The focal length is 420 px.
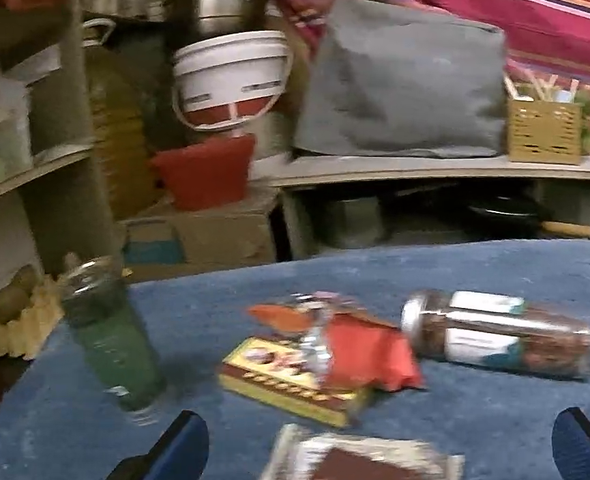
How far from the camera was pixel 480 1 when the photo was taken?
0.941 meters

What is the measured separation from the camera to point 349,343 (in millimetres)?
278

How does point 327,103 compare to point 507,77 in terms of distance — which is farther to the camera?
point 327,103

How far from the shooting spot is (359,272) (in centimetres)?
46.1

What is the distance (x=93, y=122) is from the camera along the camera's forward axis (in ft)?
2.753

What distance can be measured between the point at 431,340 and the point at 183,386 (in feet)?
0.704

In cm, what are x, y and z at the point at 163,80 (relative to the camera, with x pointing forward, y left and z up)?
(106.3, 37.2, 43.6)

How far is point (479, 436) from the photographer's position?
0.234m

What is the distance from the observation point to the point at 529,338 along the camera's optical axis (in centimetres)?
26.4

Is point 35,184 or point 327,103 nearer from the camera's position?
point 35,184

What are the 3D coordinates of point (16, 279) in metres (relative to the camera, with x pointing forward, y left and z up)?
(0.755, 0.601, -0.057)

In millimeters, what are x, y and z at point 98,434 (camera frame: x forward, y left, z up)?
(300, 173, -152)

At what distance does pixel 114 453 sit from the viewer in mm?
279

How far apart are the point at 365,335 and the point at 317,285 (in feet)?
0.561

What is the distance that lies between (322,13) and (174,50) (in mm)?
423

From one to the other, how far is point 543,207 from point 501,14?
561mm

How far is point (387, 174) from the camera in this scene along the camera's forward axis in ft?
2.593

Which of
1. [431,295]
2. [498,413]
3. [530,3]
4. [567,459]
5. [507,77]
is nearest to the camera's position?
[567,459]

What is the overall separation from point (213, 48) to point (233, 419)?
87.0cm

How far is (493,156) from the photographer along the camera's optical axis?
80.7 cm

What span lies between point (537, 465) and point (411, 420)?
0.094 meters

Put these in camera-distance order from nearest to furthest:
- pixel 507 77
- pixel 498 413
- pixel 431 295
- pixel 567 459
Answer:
pixel 567 459 → pixel 498 413 → pixel 431 295 → pixel 507 77
